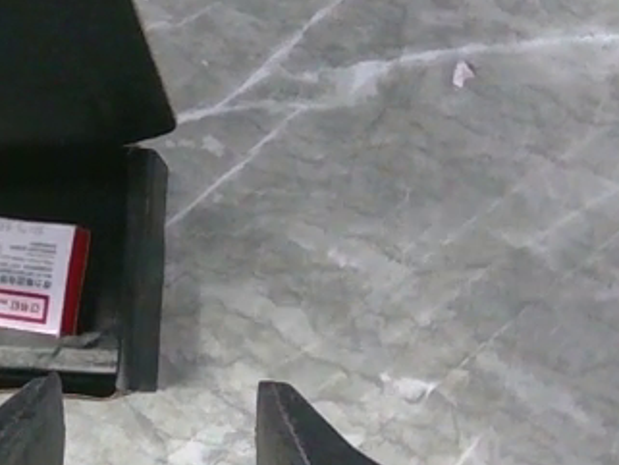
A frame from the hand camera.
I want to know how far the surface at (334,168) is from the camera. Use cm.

around 29 centimetres

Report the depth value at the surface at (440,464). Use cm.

around 27 centimetres

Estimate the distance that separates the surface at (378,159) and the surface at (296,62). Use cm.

around 4 centimetres

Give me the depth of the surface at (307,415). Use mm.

around 122 millimetres

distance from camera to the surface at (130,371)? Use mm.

around 259 millimetres

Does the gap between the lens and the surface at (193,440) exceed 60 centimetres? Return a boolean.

false

